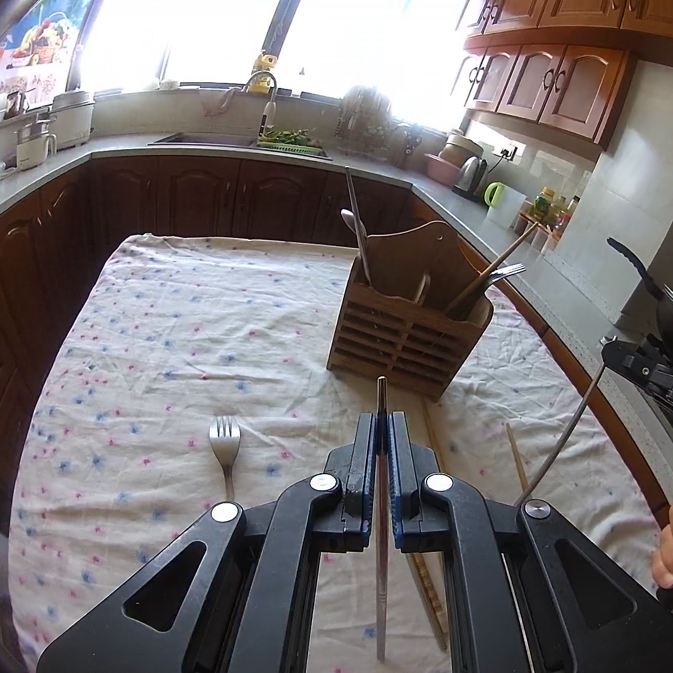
- Imagine sliding the slatted wooden utensil holder at (x=409, y=335) to where the fork at (x=225, y=444) is: how far left/right, up/down and forward/back does it go, by the camera's axes? Report lengths in cm. Positive means right and down and forward. Format: JSON
- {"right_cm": -16.0, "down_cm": 9.3, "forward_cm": -8.9}
- Is the gripper opening of 7.6 centimeters wide enough to fit around the slatted wooden utensil holder at (x=409, y=335)? Format: JSON
- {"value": false}
